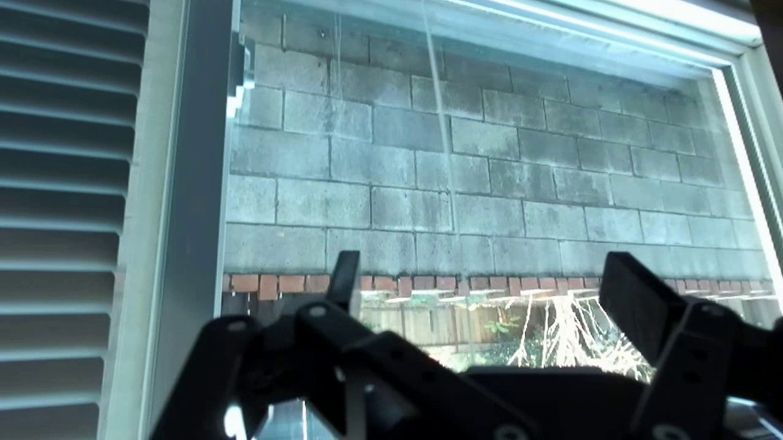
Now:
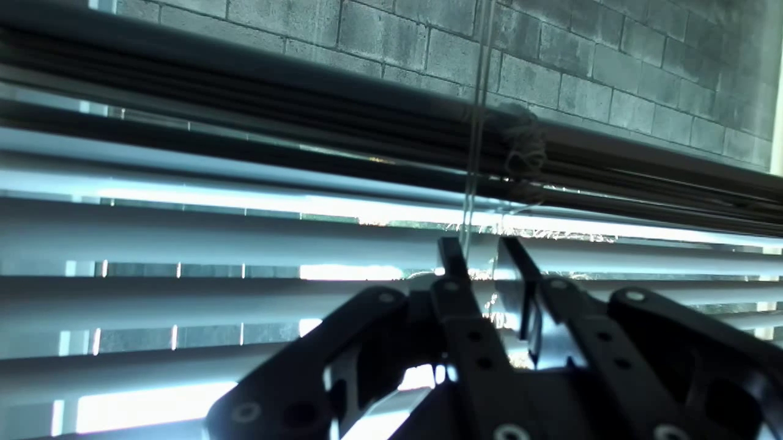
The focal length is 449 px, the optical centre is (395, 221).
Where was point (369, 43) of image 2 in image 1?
[399, 217]
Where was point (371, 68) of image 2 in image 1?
[404, 238]
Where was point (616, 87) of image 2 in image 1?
[642, 208]
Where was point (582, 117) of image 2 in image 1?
[616, 242]
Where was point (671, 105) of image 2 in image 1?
[704, 213]
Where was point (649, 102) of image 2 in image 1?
[680, 215]
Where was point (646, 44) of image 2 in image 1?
[659, 164]
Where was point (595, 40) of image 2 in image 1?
[608, 172]
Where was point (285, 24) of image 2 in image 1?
[325, 217]
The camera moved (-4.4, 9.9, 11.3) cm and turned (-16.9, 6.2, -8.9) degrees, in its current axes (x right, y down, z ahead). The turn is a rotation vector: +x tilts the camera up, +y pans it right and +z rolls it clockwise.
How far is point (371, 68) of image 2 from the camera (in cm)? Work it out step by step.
In image 1: (404, 238)
Lens distortion: small
With the camera's turn undone = (404, 238) rotated by (16.9, -6.2, 8.9) degrees = (362, 101)
Parallax in y = 101 − 68 = 33 px
Pixels from centre = 101 − 221 = -120 px
Depth = (focal length × move down − pixels from centre × move ahead) ÷ parallax = (449 × 9.9 − (-120) × 11.3) ÷ 33 = (4445.1 − (-1356)) ÷ 33 = 5801.1 ÷ 33 = 175.8 cm
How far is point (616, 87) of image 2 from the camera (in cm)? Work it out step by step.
In image 1: (642, 208)
Lens distortion: small
With the camera's turn undone = (642, 208) rotated by (16.9, -6.2, 8.9) degrees = (600, 110)
Parallax in y = 110 − 87 = 23 px
Pixels from centre = 110 − 221 = -111 px
Depth = (focal length × move down − pixels from centre × move ahead) ÷ parallax = (449 × 9.9 − (-111) × 11.3) ÷ 23 = (4445.1 − (-1254.3)) ÷ 23 = 5699.4 ÷ 23 = 247.8 cm
